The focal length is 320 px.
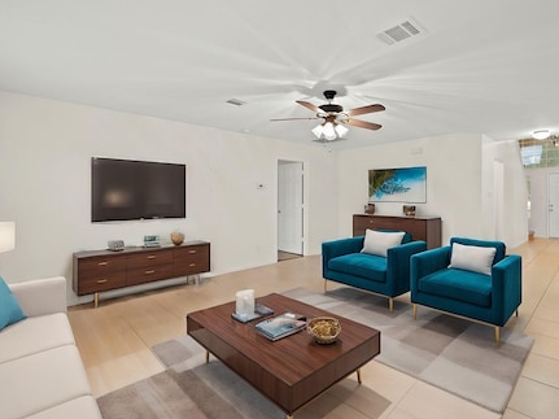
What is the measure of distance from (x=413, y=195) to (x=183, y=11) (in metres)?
5.30

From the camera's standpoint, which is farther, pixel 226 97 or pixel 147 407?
pixel 226 97

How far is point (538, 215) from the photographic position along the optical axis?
8516mm

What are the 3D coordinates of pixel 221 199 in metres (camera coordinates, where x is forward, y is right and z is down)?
(5.56, -0.95, -0.19)

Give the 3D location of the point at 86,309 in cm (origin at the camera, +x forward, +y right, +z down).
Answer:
(410, -222, 115)

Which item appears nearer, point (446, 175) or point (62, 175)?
point (62, 175)

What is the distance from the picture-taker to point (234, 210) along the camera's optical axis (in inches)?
226

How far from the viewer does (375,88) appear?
10.5 feet

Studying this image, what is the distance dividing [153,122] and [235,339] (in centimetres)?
363

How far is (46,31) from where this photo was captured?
2.37m

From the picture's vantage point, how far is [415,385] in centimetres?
227

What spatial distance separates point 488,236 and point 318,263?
3.14 meters

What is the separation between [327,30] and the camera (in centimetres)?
211

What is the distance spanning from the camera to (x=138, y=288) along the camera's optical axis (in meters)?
4.74

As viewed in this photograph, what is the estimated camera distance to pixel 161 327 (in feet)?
11.4

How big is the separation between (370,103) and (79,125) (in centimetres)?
363

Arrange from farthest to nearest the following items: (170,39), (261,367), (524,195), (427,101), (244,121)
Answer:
(524,195) > (244,121) > (427,101) > (170,39) > (261,367)

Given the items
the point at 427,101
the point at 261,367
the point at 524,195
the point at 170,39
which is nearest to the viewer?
the point at 261,367

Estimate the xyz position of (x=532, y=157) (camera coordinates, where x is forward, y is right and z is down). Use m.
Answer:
(8.59, 7.45, -1.52)

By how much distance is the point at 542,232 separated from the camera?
27.7ft

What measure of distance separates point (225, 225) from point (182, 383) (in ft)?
10.9

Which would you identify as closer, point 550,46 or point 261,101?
point 550,46

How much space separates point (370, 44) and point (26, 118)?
391 cm
